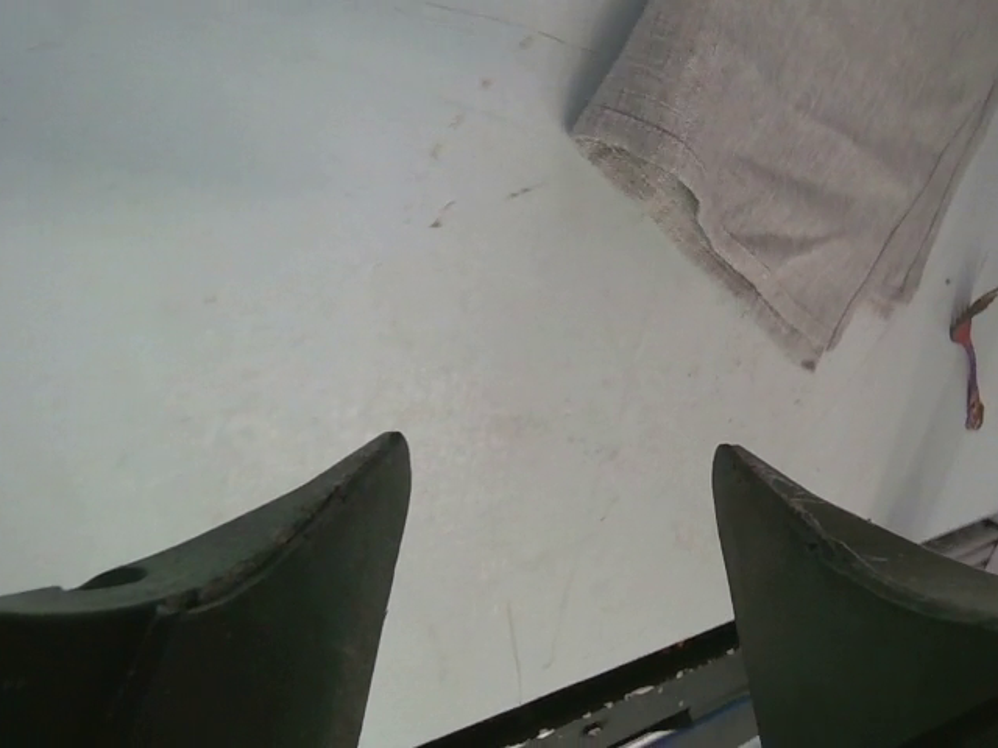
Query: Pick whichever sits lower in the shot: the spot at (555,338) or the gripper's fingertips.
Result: The gripper's fingertips.
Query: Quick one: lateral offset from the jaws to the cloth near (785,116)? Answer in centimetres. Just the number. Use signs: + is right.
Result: 10.0
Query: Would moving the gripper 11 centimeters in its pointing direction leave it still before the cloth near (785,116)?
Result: Yep.
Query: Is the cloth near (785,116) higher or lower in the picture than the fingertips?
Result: Higher.
